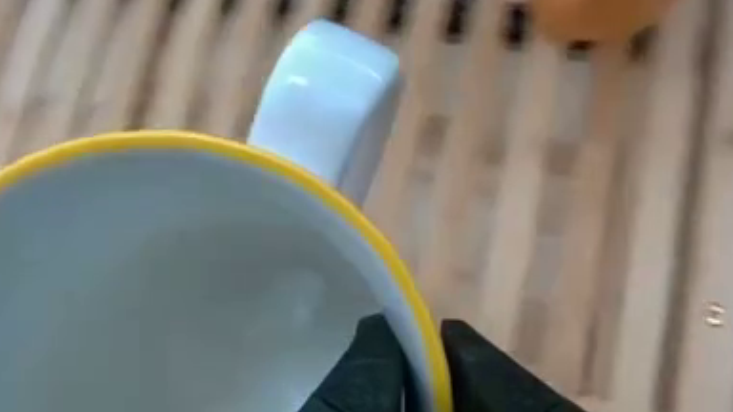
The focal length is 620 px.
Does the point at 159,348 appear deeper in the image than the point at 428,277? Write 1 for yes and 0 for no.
0

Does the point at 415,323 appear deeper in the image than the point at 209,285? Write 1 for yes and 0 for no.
0

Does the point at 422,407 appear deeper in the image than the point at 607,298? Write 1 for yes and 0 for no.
0

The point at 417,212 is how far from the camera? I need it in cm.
25.7 cm.

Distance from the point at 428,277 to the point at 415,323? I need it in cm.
16.4 cm.

